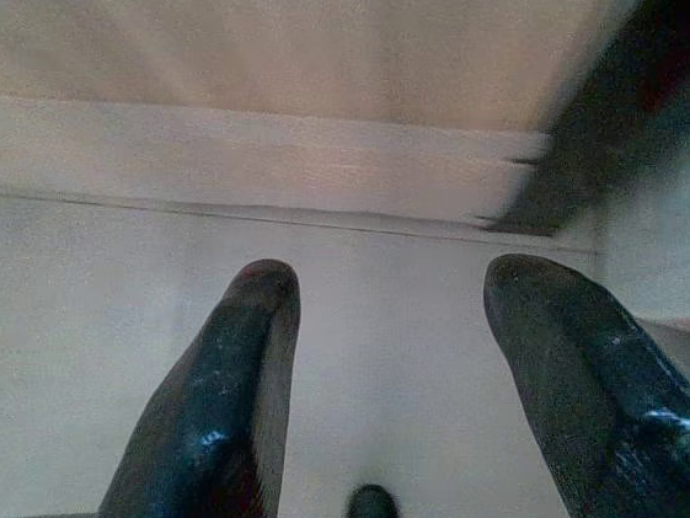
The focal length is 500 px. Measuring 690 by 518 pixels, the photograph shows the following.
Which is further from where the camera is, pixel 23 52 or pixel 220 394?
pixel 23 52

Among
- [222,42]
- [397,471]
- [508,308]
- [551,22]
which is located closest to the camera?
[508,308]

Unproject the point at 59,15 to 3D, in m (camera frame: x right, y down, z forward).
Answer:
(-0.200, -0.171, 0.331)

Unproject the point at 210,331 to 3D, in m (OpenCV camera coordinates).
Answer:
(-0.019, 0.010, 0.071)

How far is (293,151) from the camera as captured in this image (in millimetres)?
503

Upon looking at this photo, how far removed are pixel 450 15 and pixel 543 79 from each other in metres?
0.096

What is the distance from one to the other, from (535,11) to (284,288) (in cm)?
26.9

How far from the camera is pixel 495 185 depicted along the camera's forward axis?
20.54 inches

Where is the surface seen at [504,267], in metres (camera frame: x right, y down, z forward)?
(0.032, 0.002, 0.097)

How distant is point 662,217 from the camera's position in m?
0.505

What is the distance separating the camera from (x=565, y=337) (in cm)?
7.0

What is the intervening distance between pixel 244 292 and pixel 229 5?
0.280m

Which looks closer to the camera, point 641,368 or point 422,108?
point 641,368

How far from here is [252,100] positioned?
1.367 ft

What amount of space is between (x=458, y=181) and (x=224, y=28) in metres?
0.294

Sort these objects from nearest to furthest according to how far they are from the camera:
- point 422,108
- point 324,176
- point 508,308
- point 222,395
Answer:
point 222,395, point 508,308, point 422,108, point 324,176

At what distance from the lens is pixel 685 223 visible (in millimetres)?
465

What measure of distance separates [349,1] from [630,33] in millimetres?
168

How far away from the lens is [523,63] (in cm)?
32.6

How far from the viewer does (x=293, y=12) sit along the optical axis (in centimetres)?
30.1

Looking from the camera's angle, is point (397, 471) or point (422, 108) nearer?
point (422, 108)

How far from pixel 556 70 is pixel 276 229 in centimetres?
47.9

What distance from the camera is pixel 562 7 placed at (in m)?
0.272
